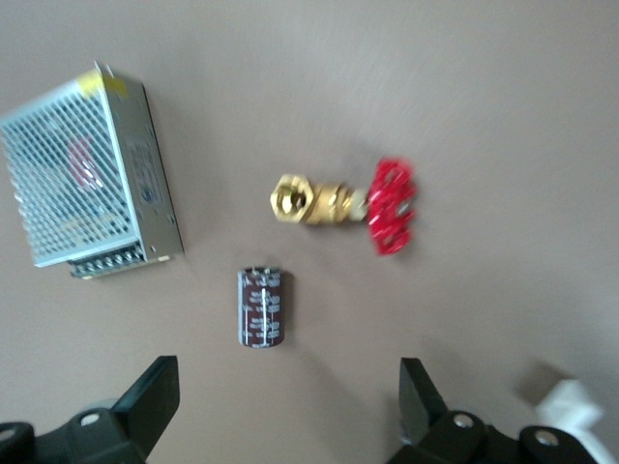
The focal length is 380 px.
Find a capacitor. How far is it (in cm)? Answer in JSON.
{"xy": [259, 306], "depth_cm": 23.5}
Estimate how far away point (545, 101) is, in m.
0.196
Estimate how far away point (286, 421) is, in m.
0.262
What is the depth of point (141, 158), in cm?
25.4
